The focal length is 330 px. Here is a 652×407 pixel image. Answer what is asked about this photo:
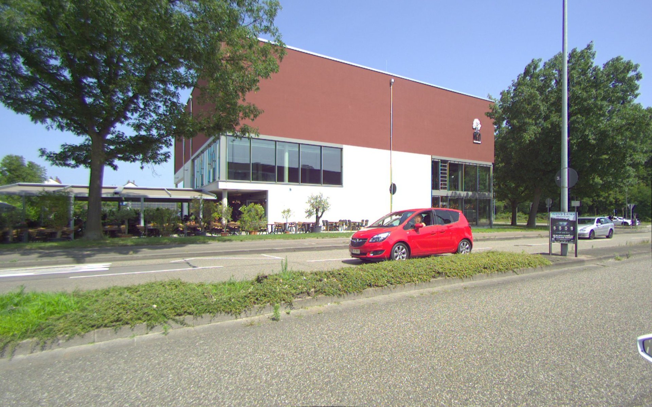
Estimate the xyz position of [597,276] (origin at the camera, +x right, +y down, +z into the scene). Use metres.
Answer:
(5.78, 1.45, 7.18)

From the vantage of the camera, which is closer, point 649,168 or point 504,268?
point 504,268

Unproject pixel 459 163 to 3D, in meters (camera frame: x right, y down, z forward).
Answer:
(14.52, -4.46, 36.99)

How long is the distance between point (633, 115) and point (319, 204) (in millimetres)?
24963

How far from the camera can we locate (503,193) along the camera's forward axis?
149 feet

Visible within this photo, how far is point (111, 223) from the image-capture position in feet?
71.3

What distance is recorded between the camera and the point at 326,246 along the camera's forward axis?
15.2 meters

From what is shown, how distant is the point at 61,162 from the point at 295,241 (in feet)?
36.7

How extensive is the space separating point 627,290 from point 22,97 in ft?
67.1

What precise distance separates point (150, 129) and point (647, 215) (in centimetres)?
9332

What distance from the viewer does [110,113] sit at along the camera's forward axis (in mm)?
13294

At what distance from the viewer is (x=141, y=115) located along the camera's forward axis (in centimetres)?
1467

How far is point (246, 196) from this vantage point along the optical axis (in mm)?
30300

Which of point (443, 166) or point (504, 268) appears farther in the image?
point (443, 166)

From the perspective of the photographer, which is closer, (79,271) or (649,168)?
(79,271)

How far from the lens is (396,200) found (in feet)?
106

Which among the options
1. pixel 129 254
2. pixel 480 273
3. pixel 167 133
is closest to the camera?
pixel 480 273

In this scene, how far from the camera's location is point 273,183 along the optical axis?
26028 mm

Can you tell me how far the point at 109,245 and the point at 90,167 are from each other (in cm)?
344

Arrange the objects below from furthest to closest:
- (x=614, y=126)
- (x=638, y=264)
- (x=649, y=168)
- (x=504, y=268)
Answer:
(x=649, y=168), (x=614, y=126), (x=638, y=264), (x=504, y=268)

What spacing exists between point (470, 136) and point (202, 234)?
104ft

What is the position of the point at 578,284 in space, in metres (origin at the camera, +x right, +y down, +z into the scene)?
(4.85, 1.46, 6.47)

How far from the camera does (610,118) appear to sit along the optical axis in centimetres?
2893
